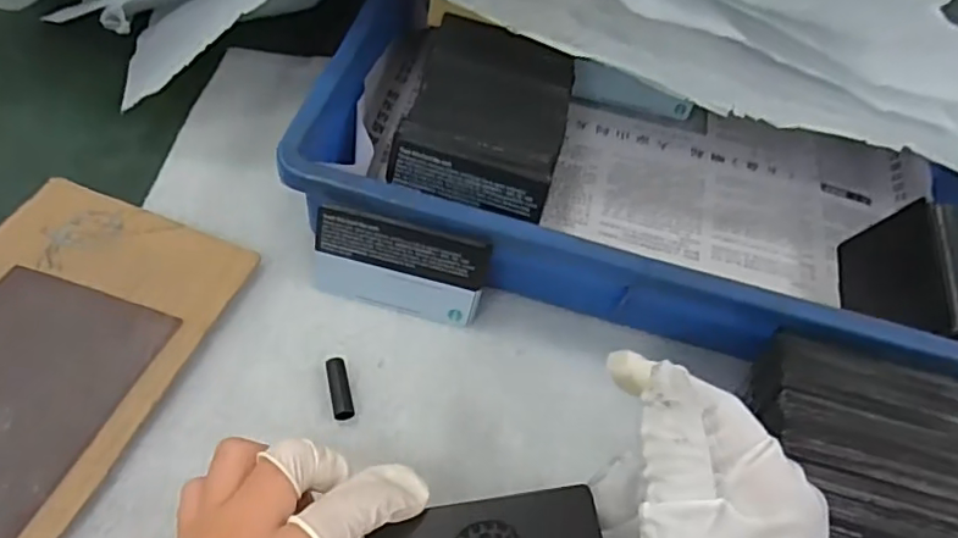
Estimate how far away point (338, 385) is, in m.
0.331
